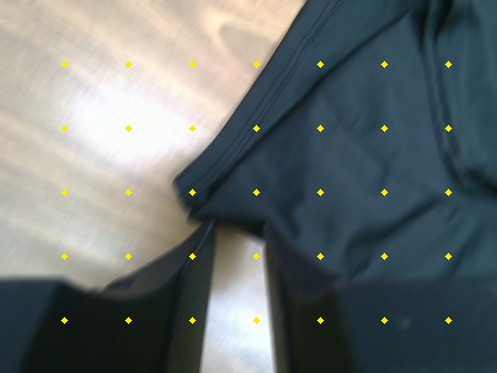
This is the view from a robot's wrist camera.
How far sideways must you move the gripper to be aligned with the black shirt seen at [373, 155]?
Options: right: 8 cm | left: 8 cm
right: 8 cm

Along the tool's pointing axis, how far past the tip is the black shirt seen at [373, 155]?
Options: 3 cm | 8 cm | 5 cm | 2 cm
5 cm

